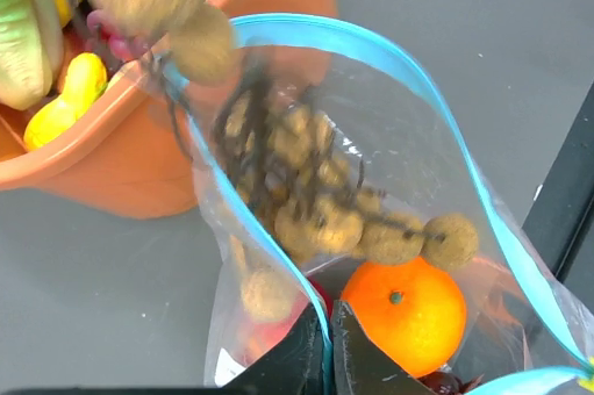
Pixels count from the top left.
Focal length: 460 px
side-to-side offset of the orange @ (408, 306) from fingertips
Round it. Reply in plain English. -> The TCP must translate sideways to align with the orange @ (408, 306), by 4 cm to the right.
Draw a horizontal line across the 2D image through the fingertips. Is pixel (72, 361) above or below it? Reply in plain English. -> In the 2D image, pixel (72, 361) is below the fingertips.
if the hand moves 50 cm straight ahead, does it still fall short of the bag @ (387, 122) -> No
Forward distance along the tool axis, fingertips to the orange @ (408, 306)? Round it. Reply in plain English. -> Projected onto the approach axis, the distance from the fingertips to the orange @ (408, 306) comes to 6 cm.
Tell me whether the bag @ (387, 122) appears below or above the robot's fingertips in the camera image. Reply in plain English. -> The bag @ (387, 122) appears above the robot's fingertips in the camera image.
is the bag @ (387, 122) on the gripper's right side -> Yes
